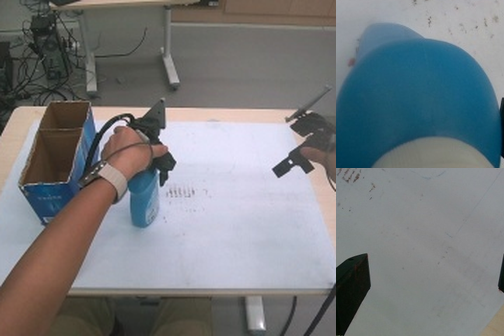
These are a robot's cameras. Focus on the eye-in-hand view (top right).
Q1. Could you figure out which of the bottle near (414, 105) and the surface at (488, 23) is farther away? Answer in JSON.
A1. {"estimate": "surface at (488, 23)"}

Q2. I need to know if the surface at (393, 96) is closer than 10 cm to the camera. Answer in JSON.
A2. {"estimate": true}

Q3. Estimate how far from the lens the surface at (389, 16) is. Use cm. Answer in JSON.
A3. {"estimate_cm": 21.3}

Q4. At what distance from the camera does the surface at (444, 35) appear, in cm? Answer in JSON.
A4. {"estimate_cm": 23.0}

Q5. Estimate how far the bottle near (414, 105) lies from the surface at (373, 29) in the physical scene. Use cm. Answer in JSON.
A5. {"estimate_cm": 15.8}

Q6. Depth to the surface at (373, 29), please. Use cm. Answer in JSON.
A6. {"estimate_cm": 20.4}

